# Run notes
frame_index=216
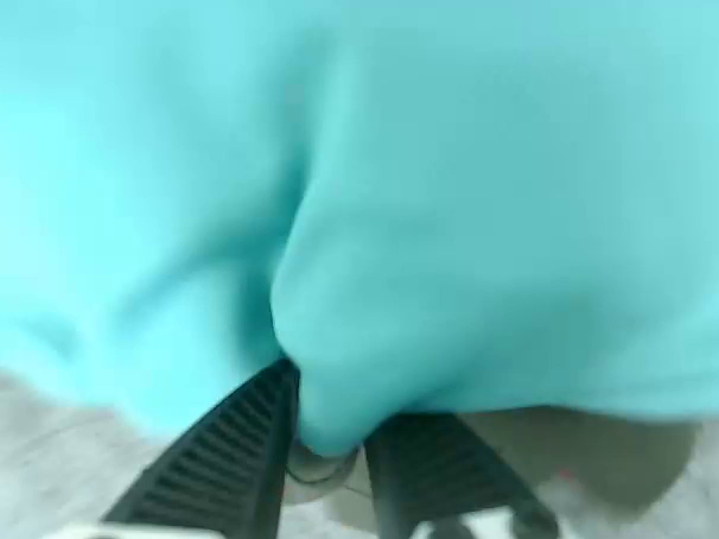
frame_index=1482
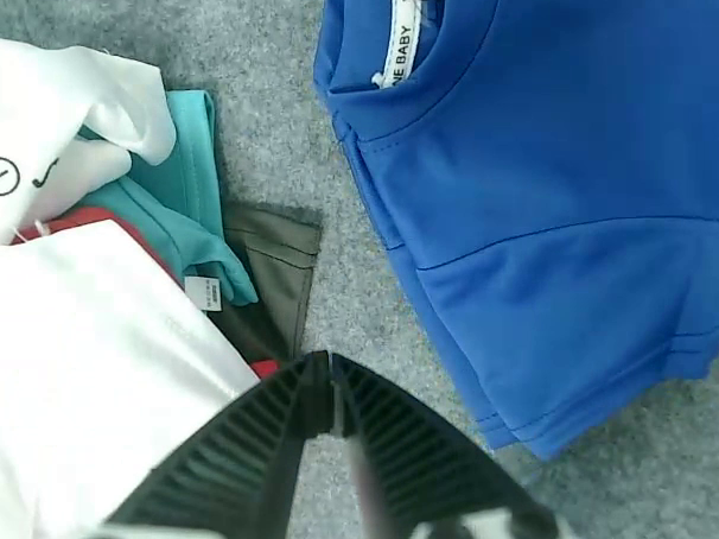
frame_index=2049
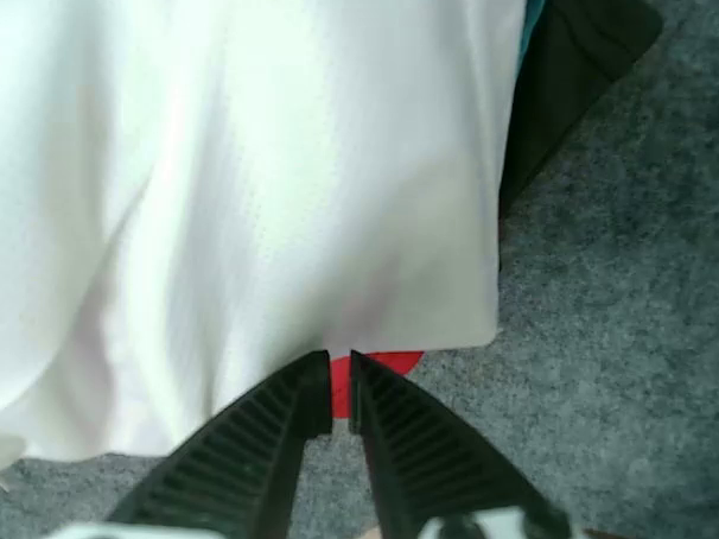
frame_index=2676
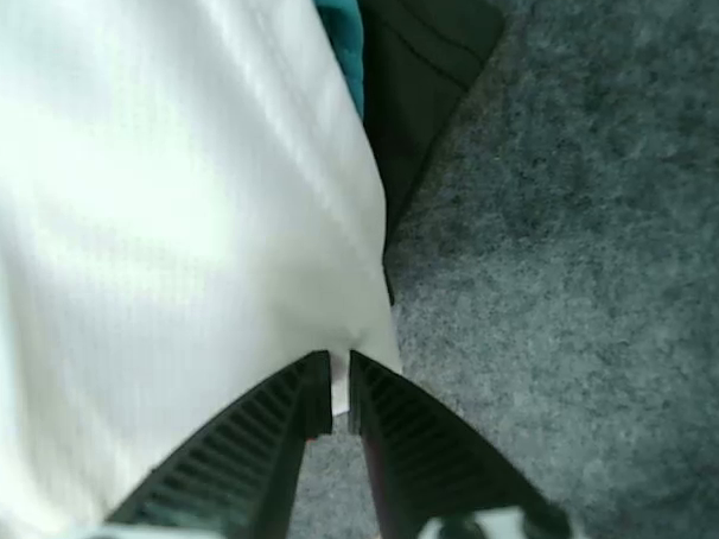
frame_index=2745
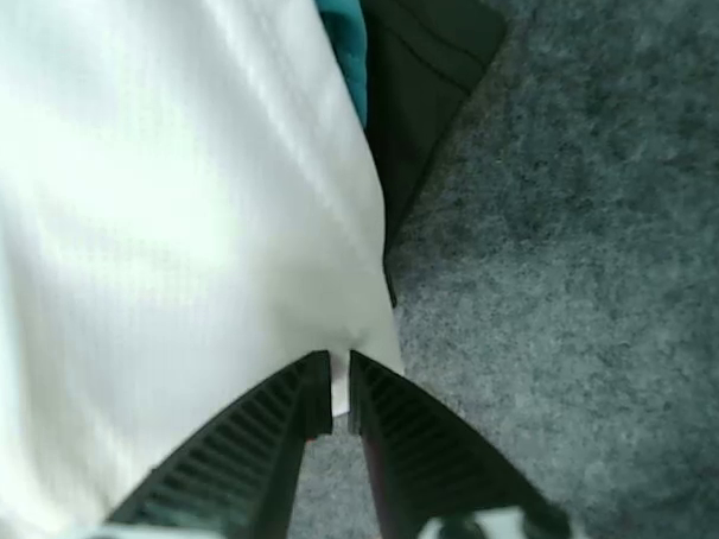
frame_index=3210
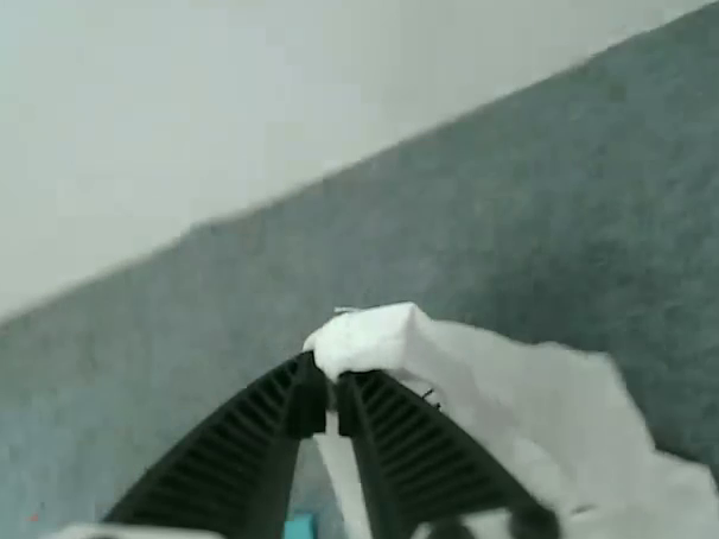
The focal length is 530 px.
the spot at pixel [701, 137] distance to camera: 422 millimetres
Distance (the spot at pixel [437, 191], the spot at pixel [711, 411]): 257 millimetres
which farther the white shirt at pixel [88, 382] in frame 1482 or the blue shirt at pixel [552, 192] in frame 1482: the blue shirt
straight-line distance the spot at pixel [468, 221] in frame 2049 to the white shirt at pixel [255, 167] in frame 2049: 44 millimetres
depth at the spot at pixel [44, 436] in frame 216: 228 millimetres
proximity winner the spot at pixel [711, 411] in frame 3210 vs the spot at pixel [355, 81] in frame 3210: the spot at pixel [711, 411] in frame 3210
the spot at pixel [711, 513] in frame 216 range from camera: 229 millimetres
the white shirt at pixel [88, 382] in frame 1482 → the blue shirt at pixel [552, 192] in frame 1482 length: 182 millimetres
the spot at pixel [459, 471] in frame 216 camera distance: 91 millimetres
